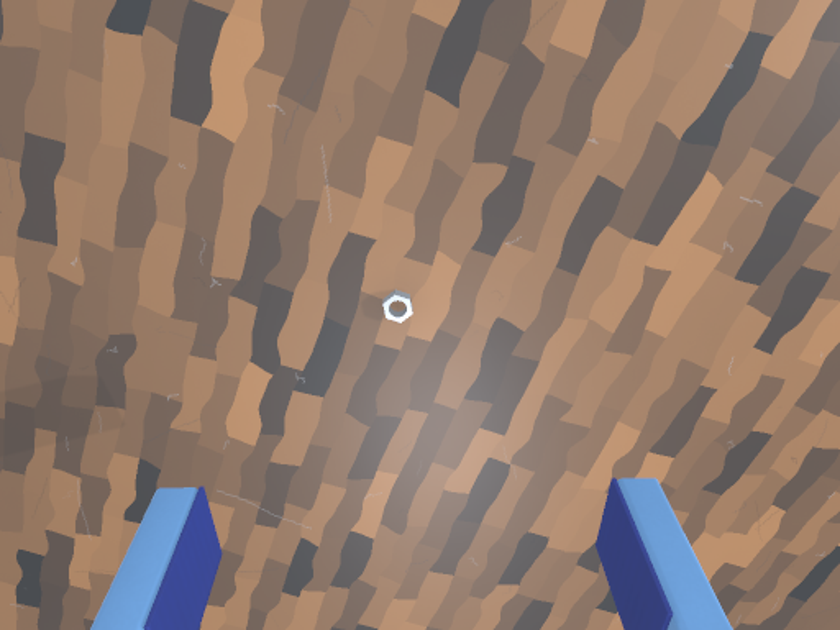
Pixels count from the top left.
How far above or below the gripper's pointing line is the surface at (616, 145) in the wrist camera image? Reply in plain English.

Shift 5.3 cm up to line up.

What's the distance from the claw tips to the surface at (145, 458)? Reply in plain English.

About 15.7 cm.

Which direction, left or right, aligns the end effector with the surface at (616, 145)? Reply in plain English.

Going by the photo, right.

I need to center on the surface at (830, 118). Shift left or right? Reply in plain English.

right

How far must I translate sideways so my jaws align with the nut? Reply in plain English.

Best guess: 0.4 cm to the left.

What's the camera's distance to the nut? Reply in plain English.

It's about 20.4 cm away.

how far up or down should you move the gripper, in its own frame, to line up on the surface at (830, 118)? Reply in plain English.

6.1 cm up in the wrist view.

